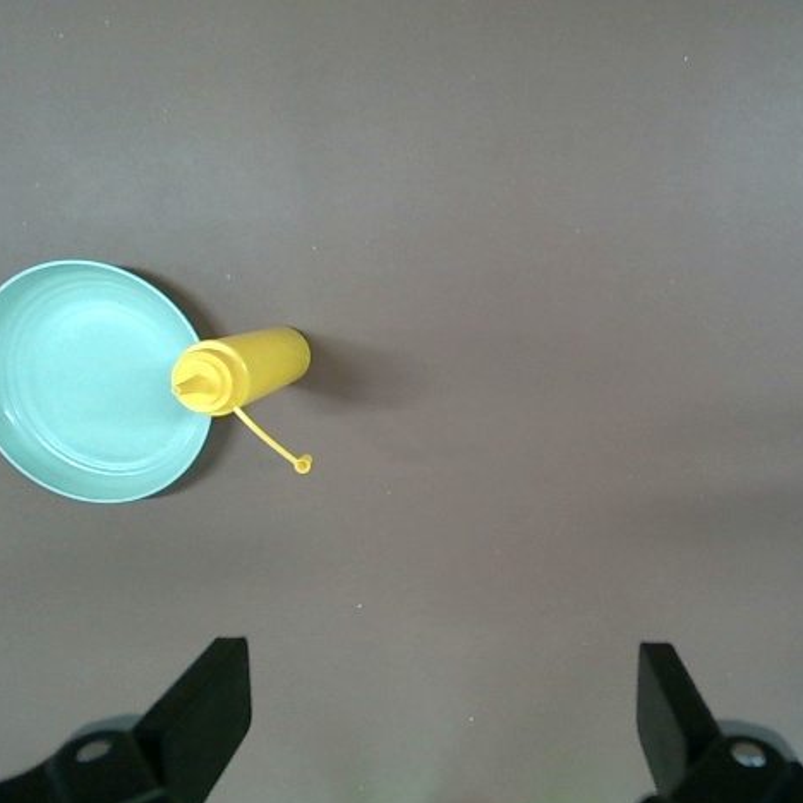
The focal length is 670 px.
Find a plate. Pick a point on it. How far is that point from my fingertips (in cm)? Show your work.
Where the fingertips would meet: at (449, 656), depth ≈ 16.4 cm
Plate: at (79, 342), depth ≈ 54.2 cm
Forward = object depth - fingertip depth = 54.2 - 16.4 = 37.8 cm
Right of the fingertips ≈ -32.9 cm
Down from the fingertips ≈ -11.9 cm
Total distance = √(forward² + right² + down²) = √(37.8² + (-32.9)² + (-11.9)²) = 51.5 cm
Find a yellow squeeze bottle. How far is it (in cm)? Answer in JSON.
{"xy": [227, 373], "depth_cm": 39.8}
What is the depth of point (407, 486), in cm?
56.7
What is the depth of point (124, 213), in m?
0.525
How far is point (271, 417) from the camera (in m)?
0.558
